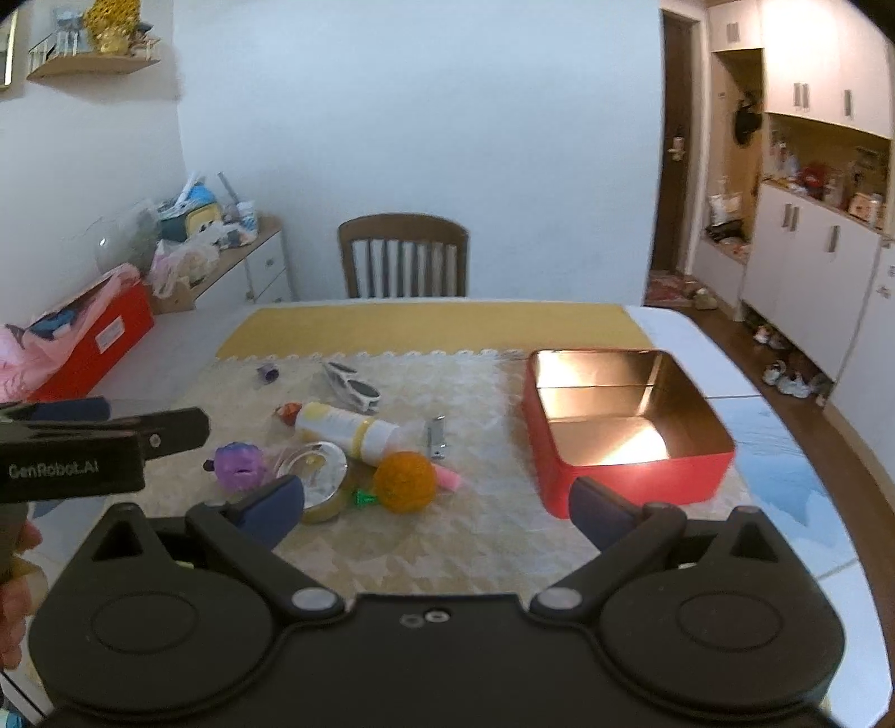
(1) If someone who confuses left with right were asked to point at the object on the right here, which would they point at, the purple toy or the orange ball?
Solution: The purple toy.
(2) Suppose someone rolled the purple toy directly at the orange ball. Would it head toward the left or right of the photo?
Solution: Right.
